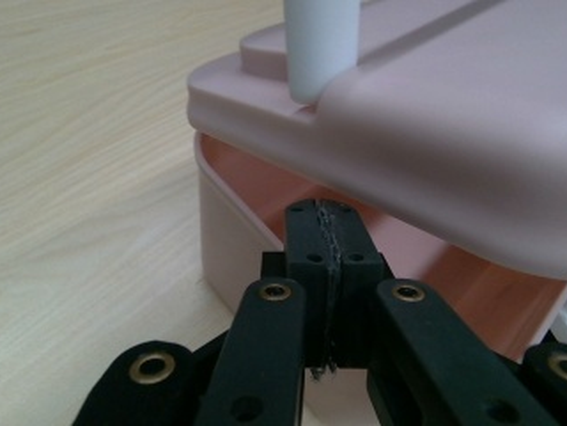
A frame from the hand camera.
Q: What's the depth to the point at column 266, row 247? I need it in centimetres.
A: around 15 centimetres
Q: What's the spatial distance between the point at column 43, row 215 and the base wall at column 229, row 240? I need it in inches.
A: around 6 inches
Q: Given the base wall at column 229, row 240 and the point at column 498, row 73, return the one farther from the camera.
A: the base wall at column 229, row 240
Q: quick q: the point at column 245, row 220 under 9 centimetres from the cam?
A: no
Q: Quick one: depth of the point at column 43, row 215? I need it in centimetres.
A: around 27 centimetres
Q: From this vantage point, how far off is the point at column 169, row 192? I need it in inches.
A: around 12 inches
